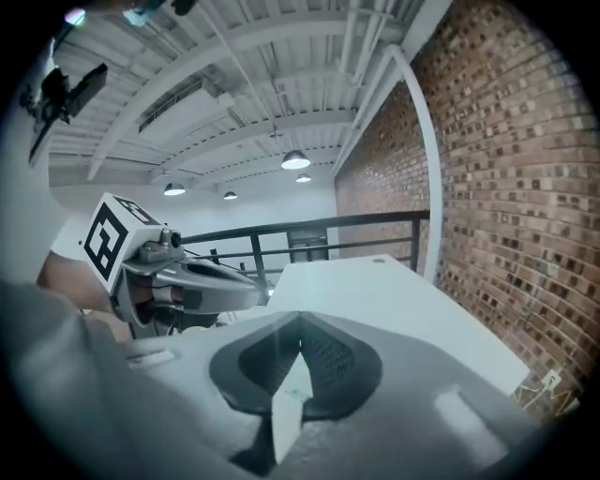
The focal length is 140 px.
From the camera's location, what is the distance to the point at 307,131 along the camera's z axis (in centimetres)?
295.2

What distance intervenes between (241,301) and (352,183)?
3934mm

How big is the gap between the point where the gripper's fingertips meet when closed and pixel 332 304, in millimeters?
374

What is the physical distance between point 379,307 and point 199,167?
18.107 ft

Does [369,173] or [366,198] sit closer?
[369,173]

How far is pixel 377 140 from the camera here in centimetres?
171.1

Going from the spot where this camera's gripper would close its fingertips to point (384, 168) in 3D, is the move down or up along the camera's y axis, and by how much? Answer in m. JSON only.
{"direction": "up", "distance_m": 1.093}

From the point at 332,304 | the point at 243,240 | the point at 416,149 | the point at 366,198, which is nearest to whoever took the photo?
the point at 332,304

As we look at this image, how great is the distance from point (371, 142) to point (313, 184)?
4048mm

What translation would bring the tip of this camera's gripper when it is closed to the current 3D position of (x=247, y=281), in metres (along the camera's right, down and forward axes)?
(-0.056, -0.006, 0.049)

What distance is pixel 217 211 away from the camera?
610.2 cm

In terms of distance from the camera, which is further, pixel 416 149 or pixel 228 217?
pixel 228 217

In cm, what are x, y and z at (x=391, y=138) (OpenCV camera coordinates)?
(112.1, -128.4, 135.5)

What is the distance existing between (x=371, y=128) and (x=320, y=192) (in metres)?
4.132

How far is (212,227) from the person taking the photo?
227.87 inches

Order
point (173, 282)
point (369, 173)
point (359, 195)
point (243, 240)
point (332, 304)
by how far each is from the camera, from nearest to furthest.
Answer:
point (173, 282), point (332, 304), point (369, 173), point (359, 195), point (243, 240)

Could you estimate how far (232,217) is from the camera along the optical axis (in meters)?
6.213

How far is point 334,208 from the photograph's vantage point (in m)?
5.975

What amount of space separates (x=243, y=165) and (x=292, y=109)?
9.636 feet

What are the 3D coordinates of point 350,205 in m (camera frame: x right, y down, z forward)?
(1.405, -1.025, 3.880)

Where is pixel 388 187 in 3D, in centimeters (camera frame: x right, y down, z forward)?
(121.4, -75.7, 171.8)

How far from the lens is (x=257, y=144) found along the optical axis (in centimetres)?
324.1

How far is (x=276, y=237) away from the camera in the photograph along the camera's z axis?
20.701 feet

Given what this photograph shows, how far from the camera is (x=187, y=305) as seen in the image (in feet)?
0.324

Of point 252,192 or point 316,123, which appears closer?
point 316,123

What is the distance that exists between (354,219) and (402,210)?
0.929m

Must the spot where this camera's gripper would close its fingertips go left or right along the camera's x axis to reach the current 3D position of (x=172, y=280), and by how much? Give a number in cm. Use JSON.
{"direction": "left", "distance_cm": 10.1}
